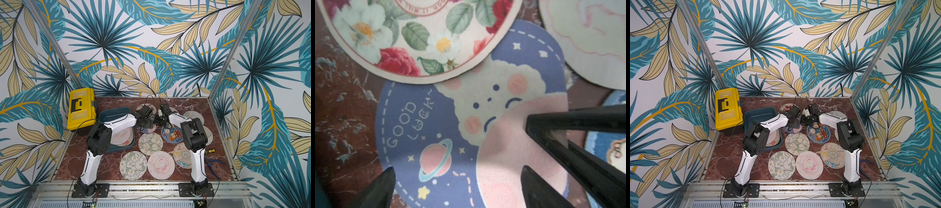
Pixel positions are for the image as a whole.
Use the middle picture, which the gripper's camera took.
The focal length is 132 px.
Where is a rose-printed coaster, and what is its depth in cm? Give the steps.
Pixel: (415, 30)
Endpoints: (330, 31), (506, 31)
Apparent span = 506 − 330 = 176 px
Real span ≈ 15.2 cm
Distance from the camera = focal length × real span ÷ apparent span = 132 × 15.2 ÷ 176 = 11.4 cm
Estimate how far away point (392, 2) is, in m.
0.115
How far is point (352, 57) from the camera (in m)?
0.113
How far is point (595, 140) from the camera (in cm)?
12.9
